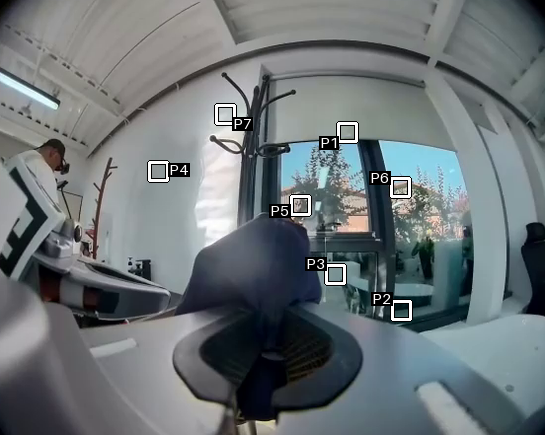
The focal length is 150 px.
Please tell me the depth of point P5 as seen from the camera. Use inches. roughly 37.6 inches
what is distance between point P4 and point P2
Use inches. roughly 78.6 inches
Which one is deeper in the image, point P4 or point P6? point P4
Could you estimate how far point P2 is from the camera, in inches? roughly 28.1 inches
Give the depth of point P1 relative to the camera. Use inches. roughly 33.4 inches
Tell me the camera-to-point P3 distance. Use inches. roughly 34.7 inches
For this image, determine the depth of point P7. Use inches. roughly 34.9 inches
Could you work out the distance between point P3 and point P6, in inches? roughly 28.2 inches
